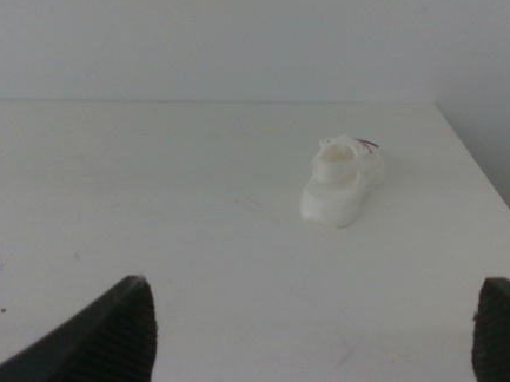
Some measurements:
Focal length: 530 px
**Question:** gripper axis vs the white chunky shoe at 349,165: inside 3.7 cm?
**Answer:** No

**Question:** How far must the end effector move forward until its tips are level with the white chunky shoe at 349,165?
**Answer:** The forward offset of the white chunky shoe at 349,165 from the gripper's fingertips along the gripper's pointing direction is 11.7 in.

